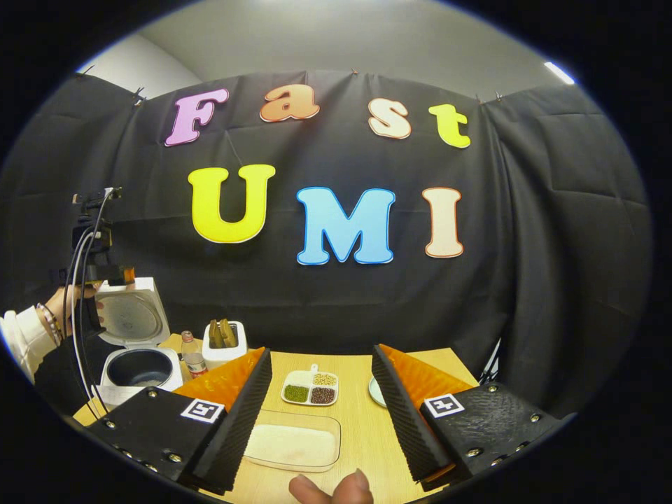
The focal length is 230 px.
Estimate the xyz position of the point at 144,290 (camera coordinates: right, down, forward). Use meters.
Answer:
(-0.442, 0.099, 0.375)

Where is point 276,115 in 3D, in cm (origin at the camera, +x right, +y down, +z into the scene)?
(-21.1, -58.3, 67.9)

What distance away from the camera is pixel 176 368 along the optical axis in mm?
363

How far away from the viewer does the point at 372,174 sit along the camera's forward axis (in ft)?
2.48

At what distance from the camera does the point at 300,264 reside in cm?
75.5

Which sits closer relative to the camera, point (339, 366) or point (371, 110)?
point (339, 366)

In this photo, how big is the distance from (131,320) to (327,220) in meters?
0.69

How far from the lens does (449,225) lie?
31.16 inches

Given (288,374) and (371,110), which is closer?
(288,374)

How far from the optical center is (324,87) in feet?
2.30

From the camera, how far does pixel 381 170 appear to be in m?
0.76

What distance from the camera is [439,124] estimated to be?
2.545 ft

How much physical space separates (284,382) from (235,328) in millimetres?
237

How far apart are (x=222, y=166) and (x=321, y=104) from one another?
473mm

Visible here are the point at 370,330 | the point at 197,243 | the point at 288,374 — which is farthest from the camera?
the point at 370,330

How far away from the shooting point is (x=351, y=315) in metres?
0.79

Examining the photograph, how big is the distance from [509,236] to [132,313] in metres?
1.31

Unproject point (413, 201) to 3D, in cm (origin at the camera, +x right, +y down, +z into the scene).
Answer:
(28.7, -21.1, 77.9)

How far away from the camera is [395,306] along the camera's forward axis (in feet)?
2.62

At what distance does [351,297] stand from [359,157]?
57.2 cm

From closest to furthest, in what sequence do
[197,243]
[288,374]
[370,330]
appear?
[288,374] < [197,243] < [370,330]

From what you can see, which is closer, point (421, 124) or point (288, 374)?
point (288, 374)

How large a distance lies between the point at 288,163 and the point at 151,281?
597 millimetres
